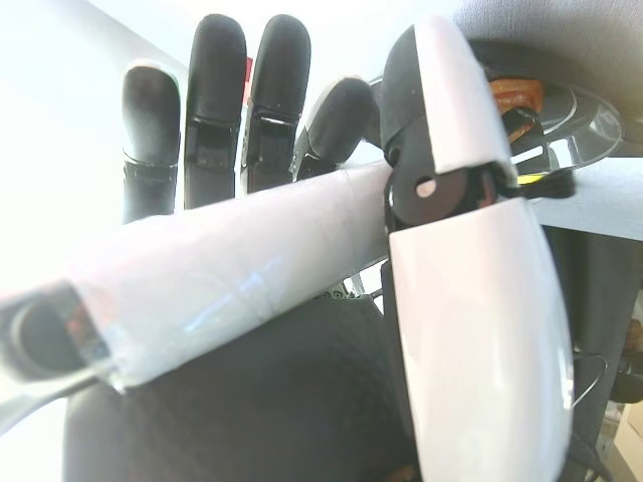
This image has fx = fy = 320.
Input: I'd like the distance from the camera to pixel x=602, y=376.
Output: 88.3cm
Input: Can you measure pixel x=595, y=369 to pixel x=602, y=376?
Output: 5.6cm
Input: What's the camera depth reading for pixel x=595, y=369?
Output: 86.1cm
